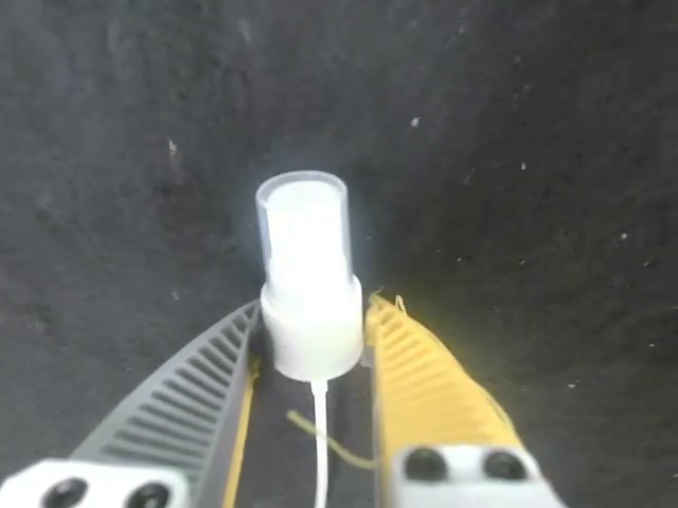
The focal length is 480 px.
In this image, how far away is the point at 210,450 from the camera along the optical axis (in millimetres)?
83

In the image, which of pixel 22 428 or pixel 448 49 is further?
pixel 22 428

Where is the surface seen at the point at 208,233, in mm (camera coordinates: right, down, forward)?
(-27, -4, 110)

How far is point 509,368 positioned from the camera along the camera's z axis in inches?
5.57

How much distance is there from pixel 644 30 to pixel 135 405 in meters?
0.116

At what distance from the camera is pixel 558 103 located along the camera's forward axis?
0.311 feet

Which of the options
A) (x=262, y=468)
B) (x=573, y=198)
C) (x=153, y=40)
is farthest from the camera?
(x=262, y=468)

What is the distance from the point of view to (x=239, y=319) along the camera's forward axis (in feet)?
0.382

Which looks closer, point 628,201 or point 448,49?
point 448,49

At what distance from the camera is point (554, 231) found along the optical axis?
0.371ft

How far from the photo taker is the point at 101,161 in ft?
0.324

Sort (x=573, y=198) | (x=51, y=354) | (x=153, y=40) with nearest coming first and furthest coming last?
1. (x=153, y=40)
2. (x=573, y=198)
3. (x=51, y=354)

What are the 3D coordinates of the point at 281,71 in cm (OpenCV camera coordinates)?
(-0.8, -3.3, 8.9)

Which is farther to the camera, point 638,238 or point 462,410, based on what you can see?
point 638,238

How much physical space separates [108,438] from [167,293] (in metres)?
0.043

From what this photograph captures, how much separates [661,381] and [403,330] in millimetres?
94

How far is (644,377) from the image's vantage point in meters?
0.146

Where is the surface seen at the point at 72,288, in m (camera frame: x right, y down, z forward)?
(-0.062, 0.010, 0.118)

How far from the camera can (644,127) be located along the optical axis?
3.88 inches

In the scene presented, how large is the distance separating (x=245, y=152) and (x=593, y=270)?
0.294 feet

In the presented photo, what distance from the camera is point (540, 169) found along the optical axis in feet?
0.339

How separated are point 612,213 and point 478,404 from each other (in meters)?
0.056

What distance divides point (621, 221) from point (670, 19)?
44mm
